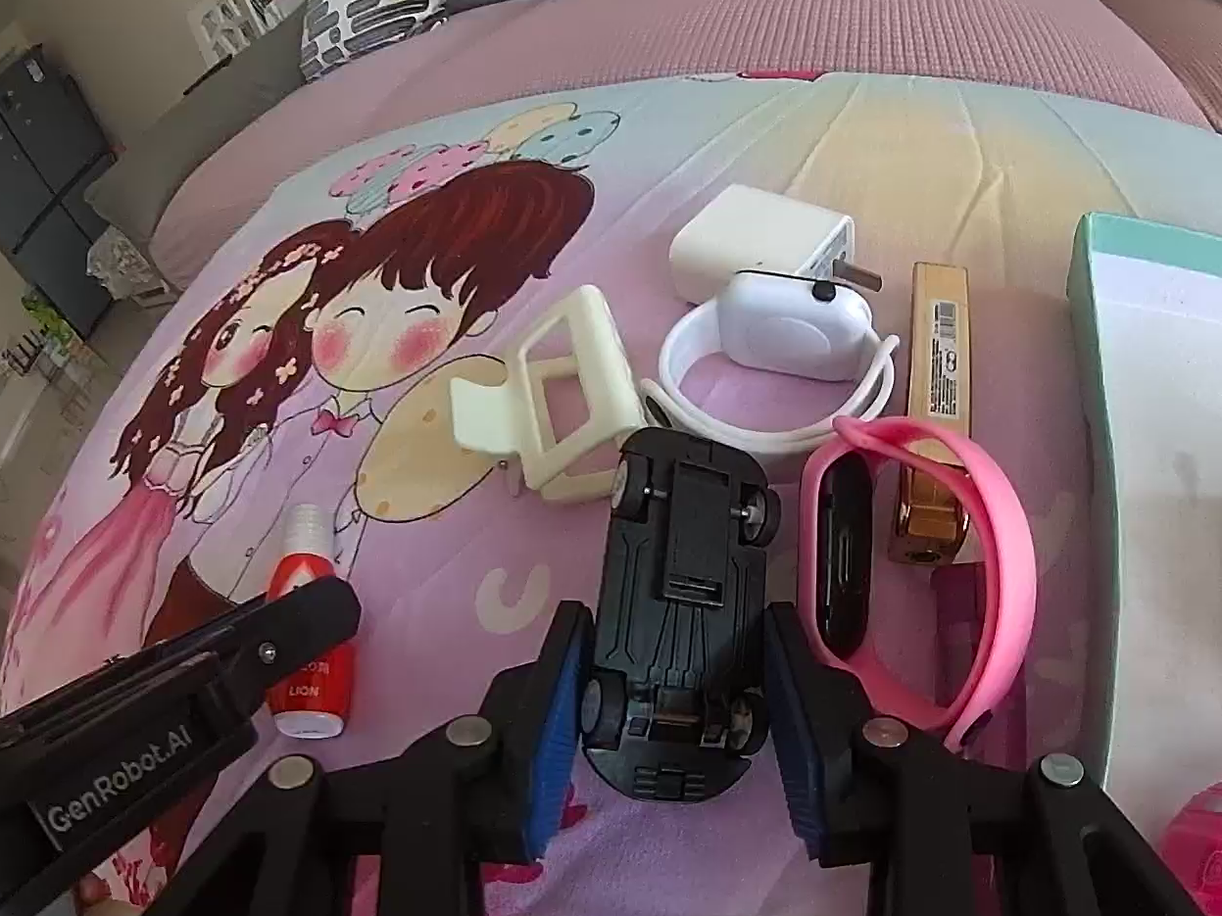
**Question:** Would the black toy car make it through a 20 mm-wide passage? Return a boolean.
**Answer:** False

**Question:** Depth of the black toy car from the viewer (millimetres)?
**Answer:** 104 mm.

